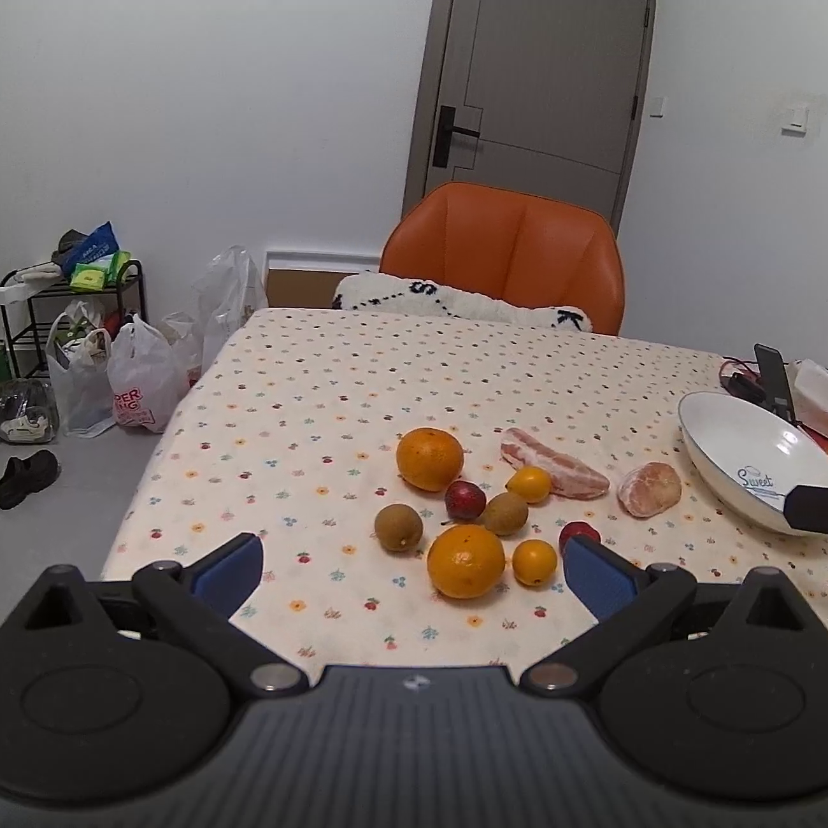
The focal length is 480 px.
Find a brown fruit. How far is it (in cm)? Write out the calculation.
Position in the image: (396, 524)
Edges: (374, 528), (423, 528)
Apparent span = 423 − 374 = 49 px
Real span ≈ 2.6 cm
Depth = focal length × real span ÷ apparent span = 480 × 2.6 ÷ 49 = 25.5 cm
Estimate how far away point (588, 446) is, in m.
0.373
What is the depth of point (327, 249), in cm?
165.3
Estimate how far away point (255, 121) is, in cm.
134.7
